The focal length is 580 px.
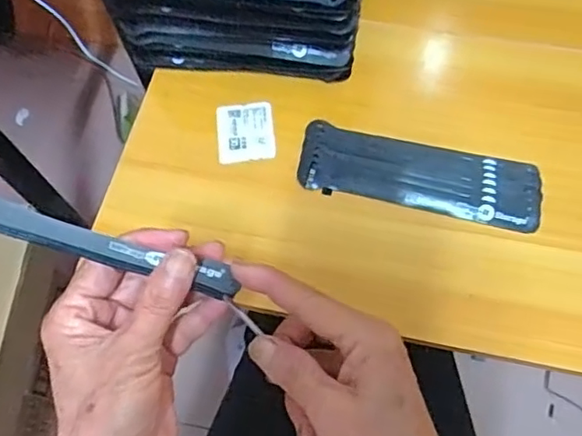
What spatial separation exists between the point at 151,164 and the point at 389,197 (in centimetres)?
20.6

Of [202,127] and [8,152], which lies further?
[8,152]

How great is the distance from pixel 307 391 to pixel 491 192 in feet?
0.910

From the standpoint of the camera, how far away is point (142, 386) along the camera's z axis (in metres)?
0.258

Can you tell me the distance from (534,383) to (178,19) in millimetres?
734

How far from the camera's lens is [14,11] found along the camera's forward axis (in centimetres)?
102.3

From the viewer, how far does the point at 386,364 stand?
25.6 centimetres

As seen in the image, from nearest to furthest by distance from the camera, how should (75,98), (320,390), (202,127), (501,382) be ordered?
(320,390)
(202,127)
(501,382)
(75,98)

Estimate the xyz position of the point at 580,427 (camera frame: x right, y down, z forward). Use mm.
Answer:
(432, 312, 845)

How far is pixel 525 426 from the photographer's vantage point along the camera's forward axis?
0.856 meters

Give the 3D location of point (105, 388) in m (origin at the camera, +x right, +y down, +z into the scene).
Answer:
(-0.081, 0.075, 0.255)

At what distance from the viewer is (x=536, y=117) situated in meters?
0.501

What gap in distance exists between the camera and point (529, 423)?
0.854 m

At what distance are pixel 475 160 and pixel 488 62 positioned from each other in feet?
0.336

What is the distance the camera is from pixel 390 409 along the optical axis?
246 millimetres

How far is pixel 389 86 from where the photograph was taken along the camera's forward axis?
0.520 metres

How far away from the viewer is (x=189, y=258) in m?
0.272

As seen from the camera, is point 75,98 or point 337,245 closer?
point 337,245

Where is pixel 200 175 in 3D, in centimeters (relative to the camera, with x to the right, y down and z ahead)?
(-7.8, -3.7, 49.8)

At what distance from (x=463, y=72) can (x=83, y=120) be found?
2.945 ft

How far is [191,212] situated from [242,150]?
0.237 ft

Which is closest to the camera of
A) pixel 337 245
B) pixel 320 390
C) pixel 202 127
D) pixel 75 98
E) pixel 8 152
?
pixel 320 390
